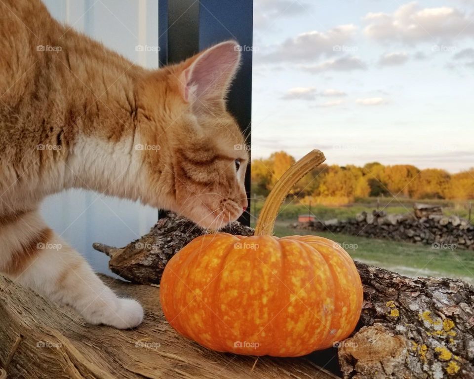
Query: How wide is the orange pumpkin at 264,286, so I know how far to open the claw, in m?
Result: Around 0.117 m across.
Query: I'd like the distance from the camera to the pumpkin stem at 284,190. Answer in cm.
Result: I'd say 41.5 cm.
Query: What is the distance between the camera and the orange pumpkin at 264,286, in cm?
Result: I'd estimate 36.8 cm.
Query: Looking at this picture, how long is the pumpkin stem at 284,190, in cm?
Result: 6.6 cm, roughly.
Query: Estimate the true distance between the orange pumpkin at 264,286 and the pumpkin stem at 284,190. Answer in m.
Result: About 0.074 m.
